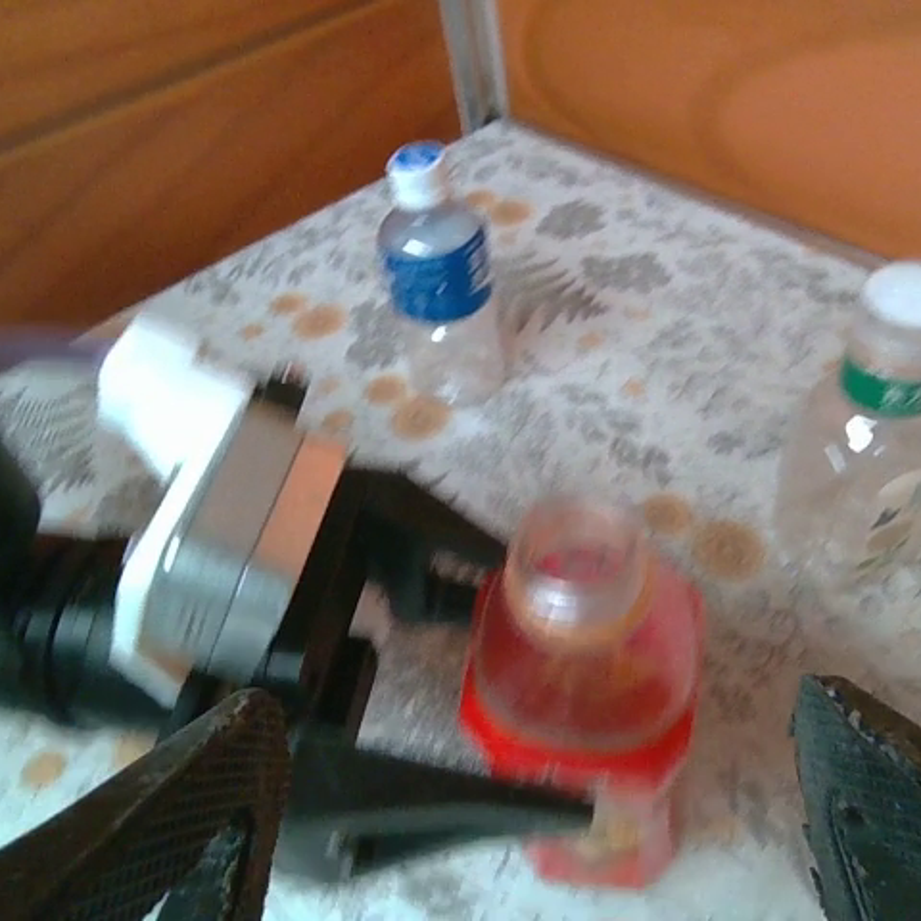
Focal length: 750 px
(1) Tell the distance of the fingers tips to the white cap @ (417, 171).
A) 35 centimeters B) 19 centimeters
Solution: A) 35 centimeters
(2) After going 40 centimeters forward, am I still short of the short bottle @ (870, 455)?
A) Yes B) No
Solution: B) No
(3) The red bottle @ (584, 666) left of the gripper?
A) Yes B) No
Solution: B) No
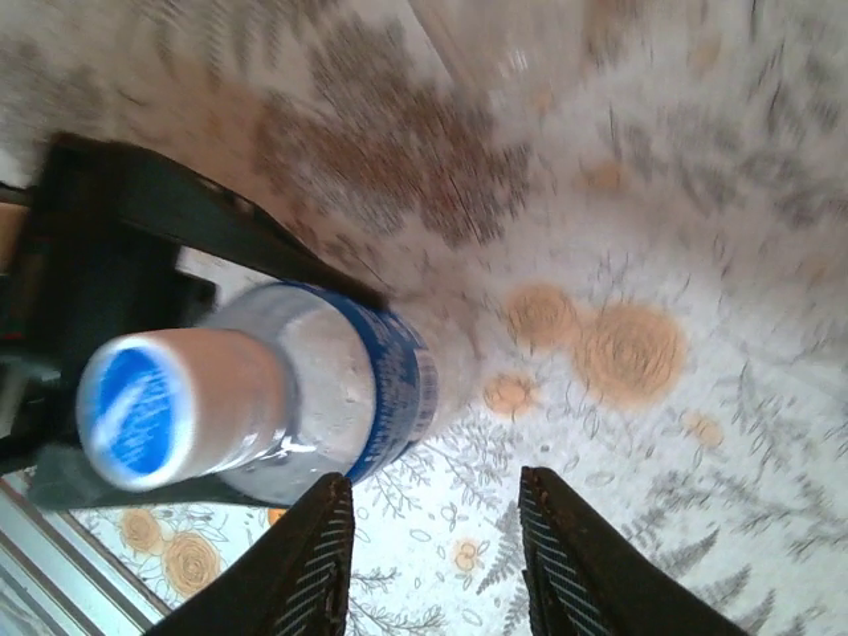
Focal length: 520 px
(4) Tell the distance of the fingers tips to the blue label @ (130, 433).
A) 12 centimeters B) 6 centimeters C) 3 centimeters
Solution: B) 6 centimeters
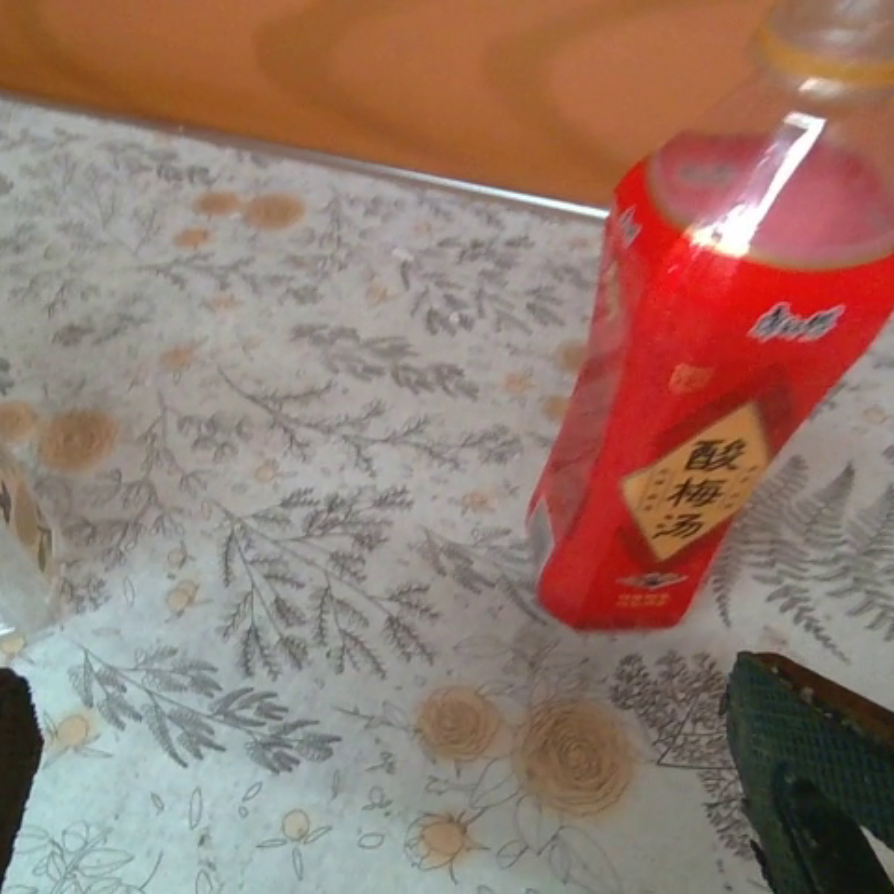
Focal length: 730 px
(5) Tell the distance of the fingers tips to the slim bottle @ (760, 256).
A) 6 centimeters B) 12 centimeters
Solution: B) 12 centimeters
